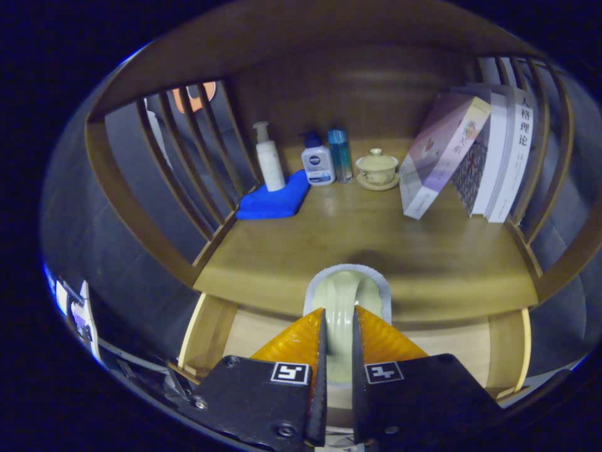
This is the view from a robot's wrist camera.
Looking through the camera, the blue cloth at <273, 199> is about 15.5 inches away.
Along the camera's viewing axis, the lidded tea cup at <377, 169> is 12.9 inches out.
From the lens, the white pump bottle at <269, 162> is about 16.5 inches away.
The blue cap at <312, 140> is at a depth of 14.5 inches.
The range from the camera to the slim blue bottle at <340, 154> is 14.8 inches.
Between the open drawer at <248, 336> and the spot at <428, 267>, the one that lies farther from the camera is the open drawer at <248, 336>.
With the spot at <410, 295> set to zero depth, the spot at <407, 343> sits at -4.6 inches.
